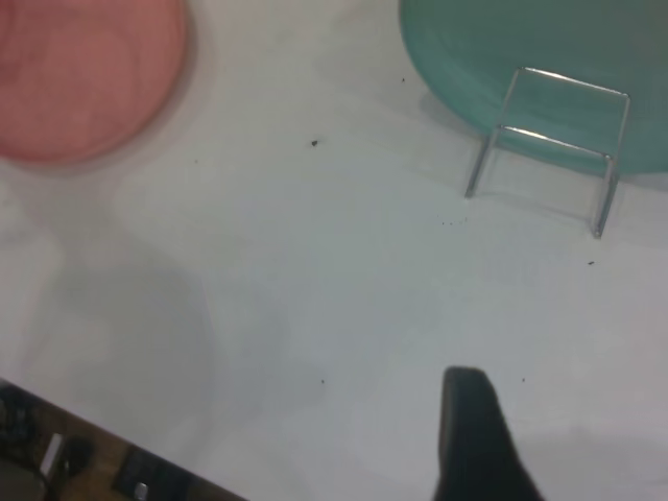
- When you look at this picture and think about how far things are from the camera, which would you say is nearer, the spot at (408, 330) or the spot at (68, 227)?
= spot at (408, 330)
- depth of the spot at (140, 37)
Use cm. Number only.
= 52.3
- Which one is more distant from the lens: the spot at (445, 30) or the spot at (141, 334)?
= spot at (141, 334)
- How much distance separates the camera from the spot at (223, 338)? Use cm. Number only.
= 44.1
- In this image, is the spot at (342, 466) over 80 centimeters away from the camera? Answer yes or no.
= No
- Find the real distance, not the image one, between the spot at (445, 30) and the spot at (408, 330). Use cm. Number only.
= 18.8
